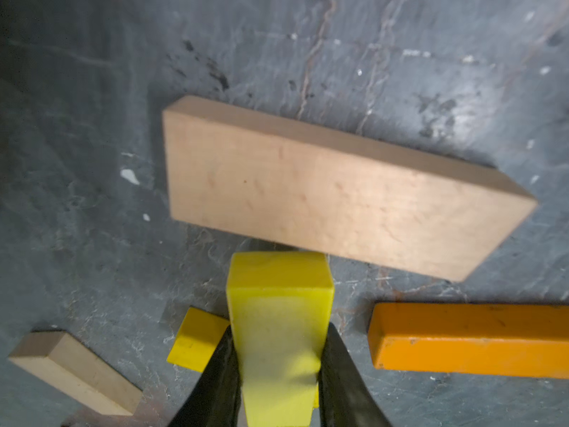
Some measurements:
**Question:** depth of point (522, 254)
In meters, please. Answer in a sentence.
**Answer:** The camera sees point (522, 254) at a depth of 0.085 m.

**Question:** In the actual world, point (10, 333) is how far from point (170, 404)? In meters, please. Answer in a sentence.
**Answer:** The segment joining point (10, 333) and point (170, 404) has a length of 0.129 m.

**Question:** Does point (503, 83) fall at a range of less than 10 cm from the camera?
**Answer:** yes

